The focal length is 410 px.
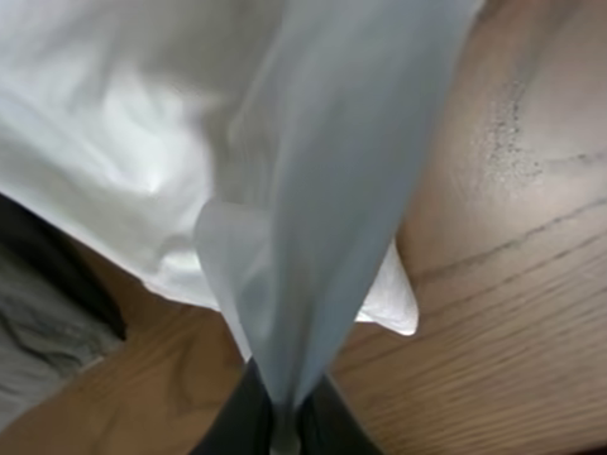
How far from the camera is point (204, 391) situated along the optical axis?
1.026 feet

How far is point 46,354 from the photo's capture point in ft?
0.84

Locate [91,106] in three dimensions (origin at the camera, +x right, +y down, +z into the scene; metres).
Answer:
(-0.104, -0.059, 0.195)

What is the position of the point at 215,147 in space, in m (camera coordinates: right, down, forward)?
(-0.041, -0.038, 0.191)

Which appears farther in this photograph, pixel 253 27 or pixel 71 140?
pixel 71 140

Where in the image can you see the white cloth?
(319, 228)

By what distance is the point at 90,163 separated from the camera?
0.697 feet

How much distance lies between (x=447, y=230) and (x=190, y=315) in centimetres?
17.2

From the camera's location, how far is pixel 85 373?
35.9 centimetres

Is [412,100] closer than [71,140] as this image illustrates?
Yes

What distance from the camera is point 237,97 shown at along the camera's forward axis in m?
0.18

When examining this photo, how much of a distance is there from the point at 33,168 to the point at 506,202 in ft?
0.77

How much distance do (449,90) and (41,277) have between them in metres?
0.25

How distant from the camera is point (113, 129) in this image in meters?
0.20

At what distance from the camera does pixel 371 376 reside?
24.9 cm

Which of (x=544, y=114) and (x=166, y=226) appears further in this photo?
(x=166, y=226)

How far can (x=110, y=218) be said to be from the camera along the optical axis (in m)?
0.21

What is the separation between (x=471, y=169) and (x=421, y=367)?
0.12 metres
